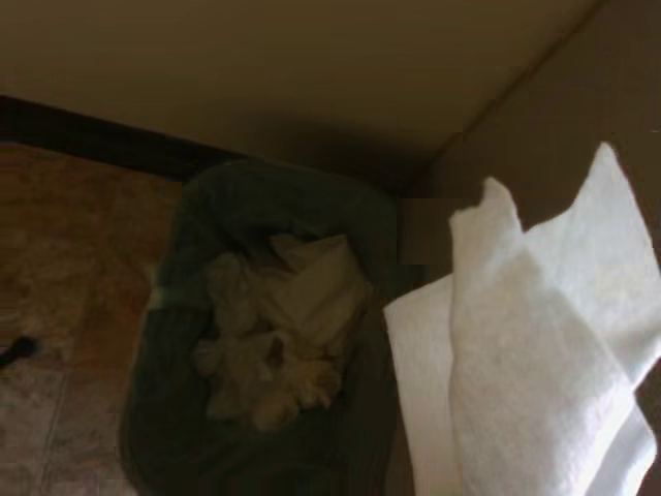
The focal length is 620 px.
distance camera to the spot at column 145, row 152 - 0.954m
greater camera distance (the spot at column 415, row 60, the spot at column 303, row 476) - the spot at column 303, row 476
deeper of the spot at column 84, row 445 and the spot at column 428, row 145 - the spot at column 84, row 445
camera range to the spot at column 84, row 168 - 0.981m
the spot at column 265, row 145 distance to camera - 0.839m
